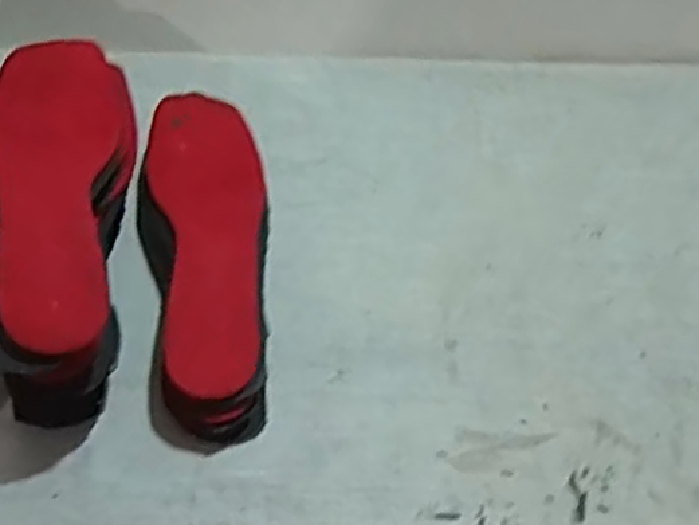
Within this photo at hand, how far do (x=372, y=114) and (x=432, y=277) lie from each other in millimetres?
154

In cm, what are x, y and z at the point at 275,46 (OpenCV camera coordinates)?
(-6.2, -18.0, 76.0)

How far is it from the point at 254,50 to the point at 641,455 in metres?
0.435

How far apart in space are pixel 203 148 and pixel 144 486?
0.771 feet

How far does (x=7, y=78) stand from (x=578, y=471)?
461 millimetres

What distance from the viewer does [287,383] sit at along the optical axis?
0.610 meters

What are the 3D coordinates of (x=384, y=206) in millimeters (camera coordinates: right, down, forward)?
(26, -43, 699)

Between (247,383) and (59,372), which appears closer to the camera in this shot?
(59,372)

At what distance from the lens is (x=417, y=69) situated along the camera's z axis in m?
0.779

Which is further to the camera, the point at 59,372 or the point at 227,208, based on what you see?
the point at 227,208

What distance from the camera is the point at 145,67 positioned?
0.722m

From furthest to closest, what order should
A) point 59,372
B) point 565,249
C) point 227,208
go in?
point 565,249
point 227,208
point 59,372

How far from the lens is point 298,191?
69.2 cm

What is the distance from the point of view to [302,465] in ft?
1.925

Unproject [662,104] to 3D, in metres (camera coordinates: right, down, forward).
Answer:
(0.257, -0.130, 0.786)

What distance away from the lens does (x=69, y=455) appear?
1.842 feet

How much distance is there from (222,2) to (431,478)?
40.3 cm

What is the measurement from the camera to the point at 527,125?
0.754 metres

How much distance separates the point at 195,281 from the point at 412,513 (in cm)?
20.4

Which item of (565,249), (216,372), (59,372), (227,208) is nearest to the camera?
(59,372)

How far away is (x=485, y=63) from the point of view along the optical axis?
31.00 inches

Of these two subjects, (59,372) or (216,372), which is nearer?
(59,372)

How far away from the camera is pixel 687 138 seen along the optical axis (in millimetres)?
771
